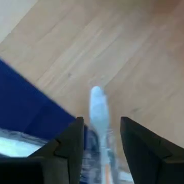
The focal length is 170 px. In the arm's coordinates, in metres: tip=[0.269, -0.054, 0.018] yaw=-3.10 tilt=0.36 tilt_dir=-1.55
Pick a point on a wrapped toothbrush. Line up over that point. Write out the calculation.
Wrapped toothbrush: pixel (97, 115)
Spot straight below the gripper: (98, 117)
Gap right in the picture ≈ -0.001 m
Gap up in the picture ≈ 0.002 m
Picture right, in the arm's axes = (cos(yaw), sin(yaw)) = (cos(-3.10), sin(-3.10)) = (-0.999, -0.042)
Picture up, in the arm's axes = (-sin(yaw), cos(yaw)) = (0.042, -0.999)
Move = gap right × picture right + gap up × picture up = -0.001 × (-0.999, -0.042) + 0.002 × (0.042, -0.999) = (0.001, -0.002) m
New position = tip + move = (0.269, -0.054) + (0.001, -0.002) = (0.270, -0.056) m
Distance to move = √(0.001² + (-0.002)²) = 0.002 m
Lined up already (within 0.02 m)? 0.002 < 0.02, so yes
